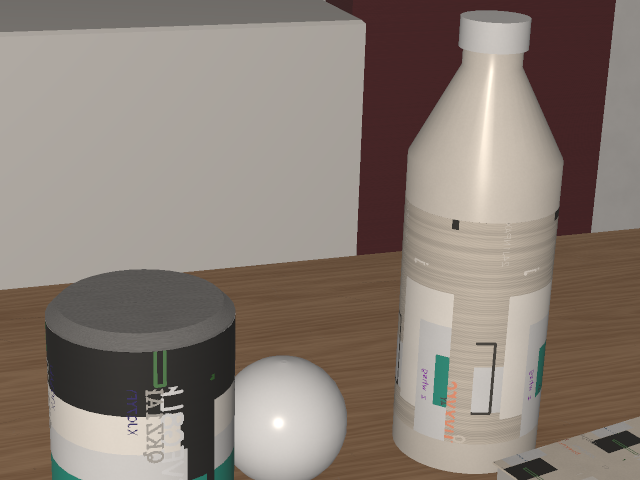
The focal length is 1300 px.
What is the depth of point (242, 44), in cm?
139.9
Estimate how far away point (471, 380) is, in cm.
57.3
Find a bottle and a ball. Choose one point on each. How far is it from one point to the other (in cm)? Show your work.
Bottle: at (477, 259), depth ≈ 55.4 cm
Ball: at (287, 419), depth ≈ 54.4 cm
Difference across the image ≈ 10.5 cm
Depth difference = 55.4 - 54.4 = 1.0 cm
Straight-line distance = √(difference across the image² + depth difference²) = √(10.5² + 1.0²) = 10.5 cm
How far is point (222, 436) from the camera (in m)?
0.457
